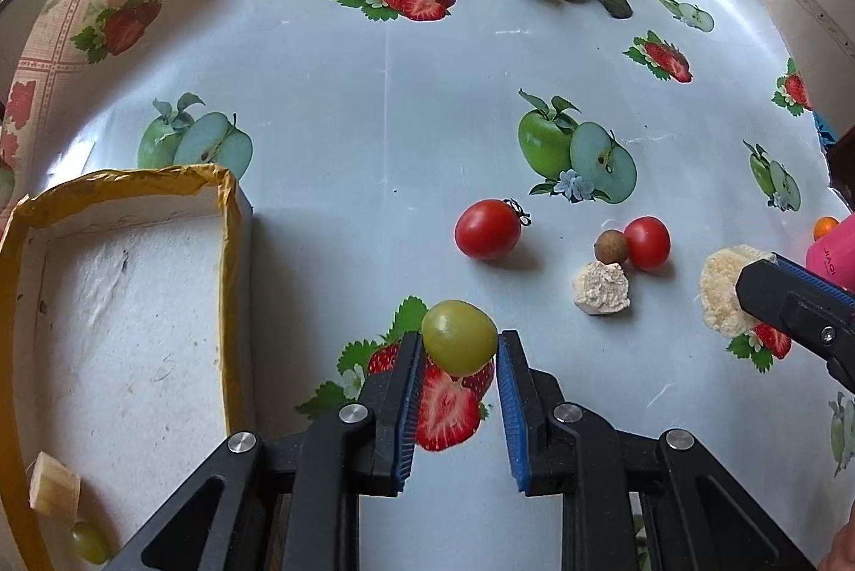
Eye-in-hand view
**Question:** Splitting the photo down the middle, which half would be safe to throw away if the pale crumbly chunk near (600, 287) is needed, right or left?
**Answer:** Left.

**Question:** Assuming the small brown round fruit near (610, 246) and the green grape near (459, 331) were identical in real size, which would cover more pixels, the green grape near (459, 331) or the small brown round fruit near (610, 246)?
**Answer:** The green grape.

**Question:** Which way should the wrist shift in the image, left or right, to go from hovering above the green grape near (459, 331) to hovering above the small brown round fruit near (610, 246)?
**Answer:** Right.

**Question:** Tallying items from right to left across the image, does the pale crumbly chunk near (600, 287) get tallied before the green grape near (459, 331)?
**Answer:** Yes.

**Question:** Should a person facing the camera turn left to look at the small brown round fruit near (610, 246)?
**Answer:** Yes.

